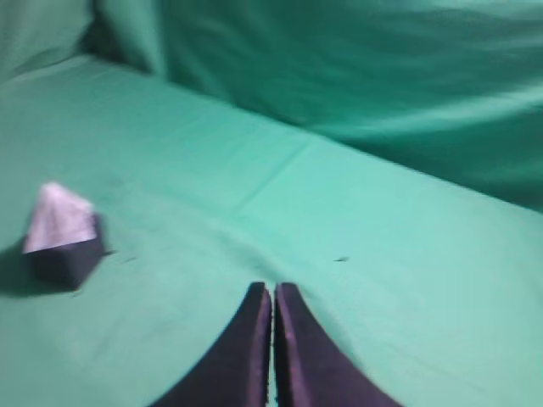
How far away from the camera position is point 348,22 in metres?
0.69

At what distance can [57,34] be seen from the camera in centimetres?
92.1

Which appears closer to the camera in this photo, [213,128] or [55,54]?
[213,128]

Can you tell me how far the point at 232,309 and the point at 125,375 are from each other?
0.12 meters

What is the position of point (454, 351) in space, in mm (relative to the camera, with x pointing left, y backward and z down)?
(-181, -420, 163)

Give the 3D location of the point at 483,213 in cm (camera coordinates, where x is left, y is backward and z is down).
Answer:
(-30.4, -60.8, 3.6)

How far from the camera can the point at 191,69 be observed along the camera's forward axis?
0.94 m

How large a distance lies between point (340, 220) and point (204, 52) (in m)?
0.52

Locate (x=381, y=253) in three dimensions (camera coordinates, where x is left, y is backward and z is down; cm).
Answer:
(-13.7, -52.9, 8.2)

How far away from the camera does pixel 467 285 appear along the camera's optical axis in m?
0.49

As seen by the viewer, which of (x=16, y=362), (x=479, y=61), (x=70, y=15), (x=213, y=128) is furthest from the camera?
(x=70, y=15)

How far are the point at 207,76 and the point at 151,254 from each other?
1.725ft

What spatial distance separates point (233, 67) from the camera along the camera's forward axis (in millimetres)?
866

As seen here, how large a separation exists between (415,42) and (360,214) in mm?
284

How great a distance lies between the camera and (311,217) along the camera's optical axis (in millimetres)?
580

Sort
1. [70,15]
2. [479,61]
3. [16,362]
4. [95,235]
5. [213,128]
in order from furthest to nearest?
[70,15] → [213,128] → [479,61] → [95,235] → [16,362]

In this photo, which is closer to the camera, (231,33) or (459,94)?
(459,94)

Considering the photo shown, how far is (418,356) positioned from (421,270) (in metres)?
0.12

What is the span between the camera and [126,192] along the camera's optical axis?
1.979ft

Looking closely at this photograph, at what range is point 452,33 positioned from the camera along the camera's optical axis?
24.06 inches

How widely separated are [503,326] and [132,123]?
658 millimetres

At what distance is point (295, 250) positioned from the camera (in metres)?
0.53

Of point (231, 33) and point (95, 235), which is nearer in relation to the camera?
point (95, 235)
